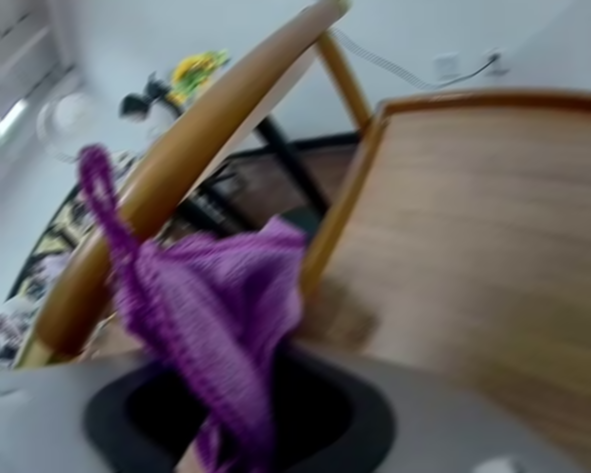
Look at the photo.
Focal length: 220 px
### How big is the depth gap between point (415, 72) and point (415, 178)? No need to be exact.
Roughly 599mm

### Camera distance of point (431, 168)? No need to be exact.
Roughly 163mm

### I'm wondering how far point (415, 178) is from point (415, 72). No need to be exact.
Roughly 973mm

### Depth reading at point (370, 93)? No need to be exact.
Roughly 958mm

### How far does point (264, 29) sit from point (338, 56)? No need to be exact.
Roughly 1088mm

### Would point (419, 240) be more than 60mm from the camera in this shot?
Yes

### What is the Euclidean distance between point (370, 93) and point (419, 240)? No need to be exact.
Roughly 1109mm

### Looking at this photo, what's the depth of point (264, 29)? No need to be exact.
Roughly 826mm

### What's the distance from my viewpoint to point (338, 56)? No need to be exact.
Roughly 166mm

